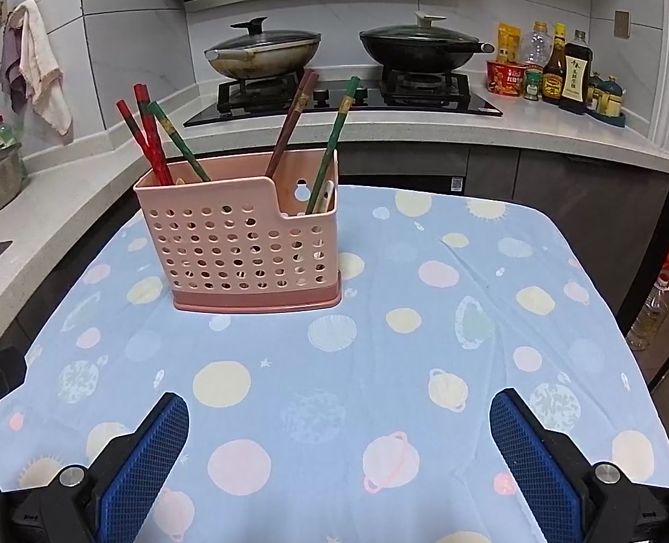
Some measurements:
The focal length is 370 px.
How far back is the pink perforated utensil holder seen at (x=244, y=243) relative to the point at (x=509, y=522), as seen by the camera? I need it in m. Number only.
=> 0.135
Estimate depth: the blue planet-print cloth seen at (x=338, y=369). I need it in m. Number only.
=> 0.313
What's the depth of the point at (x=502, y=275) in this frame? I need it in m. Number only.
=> 0.404
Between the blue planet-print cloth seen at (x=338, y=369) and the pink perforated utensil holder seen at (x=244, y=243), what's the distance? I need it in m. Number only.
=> 0.139
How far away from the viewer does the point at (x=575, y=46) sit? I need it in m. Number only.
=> 0.769
